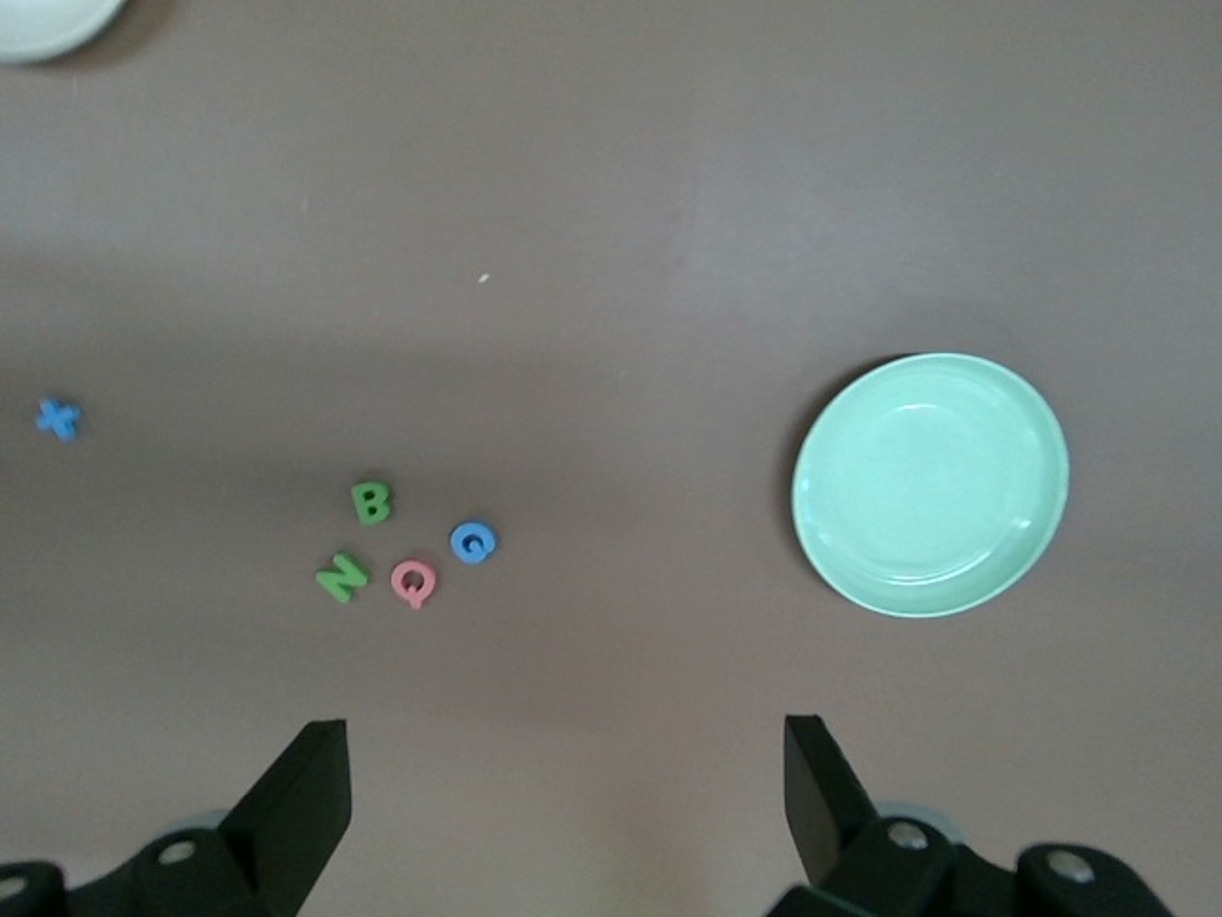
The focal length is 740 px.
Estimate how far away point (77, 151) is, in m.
0.506
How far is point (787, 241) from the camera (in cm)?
51.6
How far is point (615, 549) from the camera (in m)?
0.566
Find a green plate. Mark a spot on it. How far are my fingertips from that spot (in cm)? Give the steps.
Where the fingertips would meet: pixel (566, 730), depth ≈ 16.4 cm
Green plate: pixel (930, 478), depth ≈ 55.0 cm
Forward = object depth - fingertip depth = 55.0 - 16.4 = 38.6 cm
Right of the fingertips ≈ 24.6 cm
Down from the fingertips ≈ -4.7 cm
Total distance = √(forward² + right² + down²) = √(38.6² + 24.6² + (-4.7)²) = 46.0 cm
